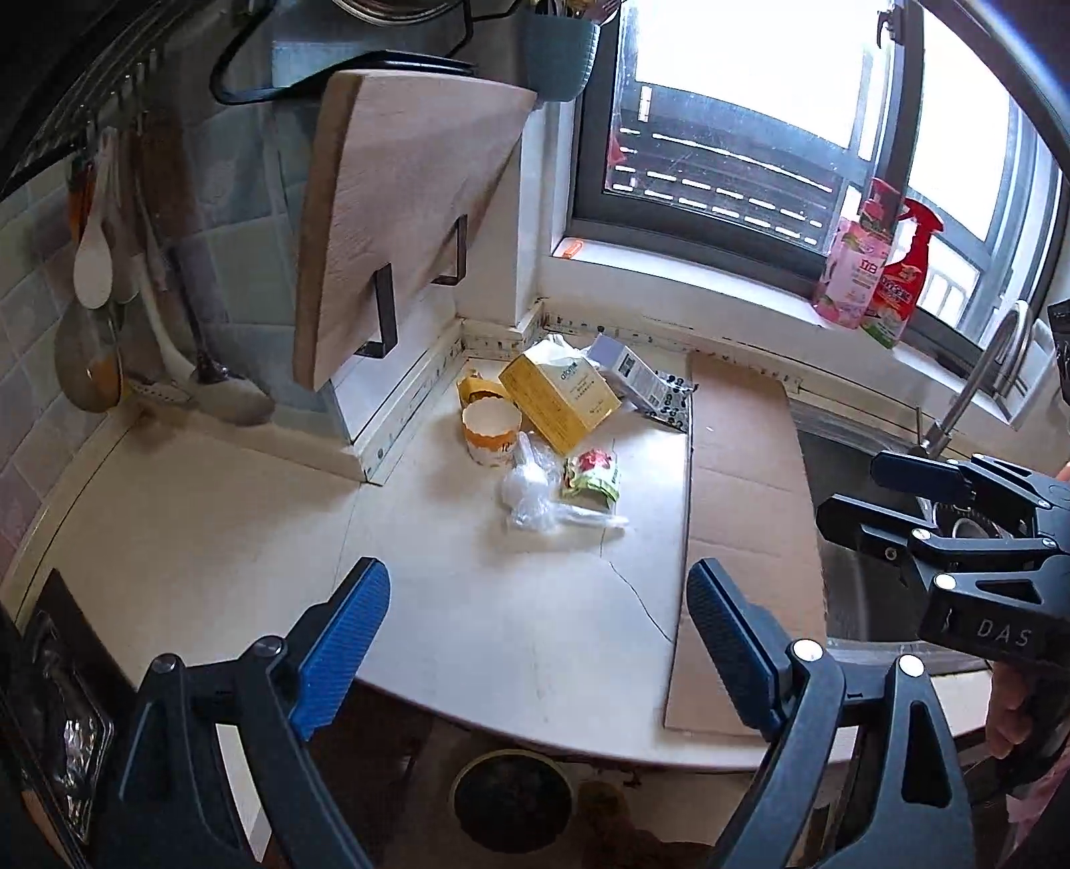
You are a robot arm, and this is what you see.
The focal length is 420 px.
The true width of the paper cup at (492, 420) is 0.052 m.
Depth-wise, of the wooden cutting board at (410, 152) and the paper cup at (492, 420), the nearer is the wooden cutting board.
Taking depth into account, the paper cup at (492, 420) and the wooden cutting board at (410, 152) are 0.261 m apart.
